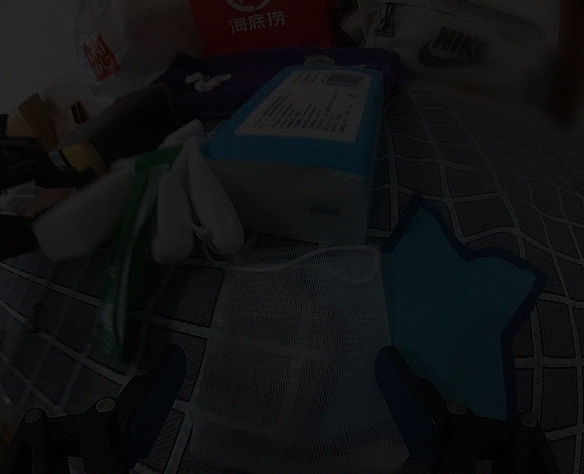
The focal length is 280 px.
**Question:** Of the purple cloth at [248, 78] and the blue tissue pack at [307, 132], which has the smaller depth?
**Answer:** The blue tissue pack

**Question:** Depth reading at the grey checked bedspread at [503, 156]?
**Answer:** Approx. 8.1 inches

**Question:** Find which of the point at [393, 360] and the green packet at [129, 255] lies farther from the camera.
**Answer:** The green packet at [129, 255]

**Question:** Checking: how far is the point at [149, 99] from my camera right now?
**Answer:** Approx. 9.7 inches

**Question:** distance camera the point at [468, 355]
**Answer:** Approx. 4.0 inches

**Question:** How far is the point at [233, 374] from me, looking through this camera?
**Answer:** Approx. 4.5 inches

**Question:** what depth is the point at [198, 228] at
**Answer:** Approx. 5.0 inches

